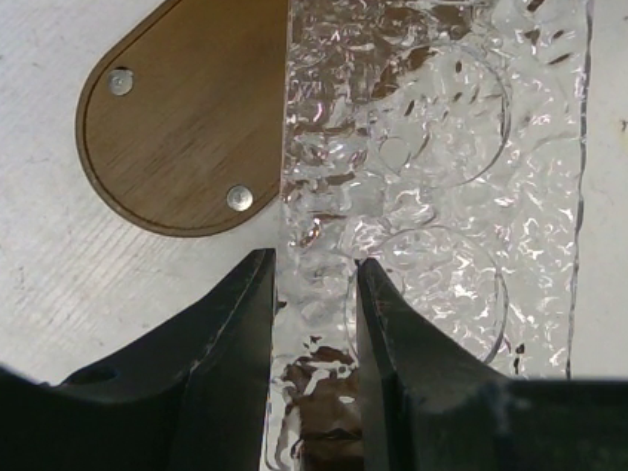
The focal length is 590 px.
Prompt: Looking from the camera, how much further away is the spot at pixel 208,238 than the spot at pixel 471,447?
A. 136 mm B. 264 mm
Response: B

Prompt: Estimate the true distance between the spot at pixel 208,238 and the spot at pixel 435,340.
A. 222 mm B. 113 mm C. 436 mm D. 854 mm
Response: A

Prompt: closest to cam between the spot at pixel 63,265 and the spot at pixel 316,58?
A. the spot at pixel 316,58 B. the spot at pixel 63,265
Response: A

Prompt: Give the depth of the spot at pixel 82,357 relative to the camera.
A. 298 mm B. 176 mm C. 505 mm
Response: A

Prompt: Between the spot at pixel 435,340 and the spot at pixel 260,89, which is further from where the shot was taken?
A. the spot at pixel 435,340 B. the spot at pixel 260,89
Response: B

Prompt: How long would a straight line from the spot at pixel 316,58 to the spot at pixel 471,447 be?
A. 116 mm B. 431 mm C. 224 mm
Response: A

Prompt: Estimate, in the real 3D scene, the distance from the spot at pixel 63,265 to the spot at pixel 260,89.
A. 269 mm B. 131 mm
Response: B

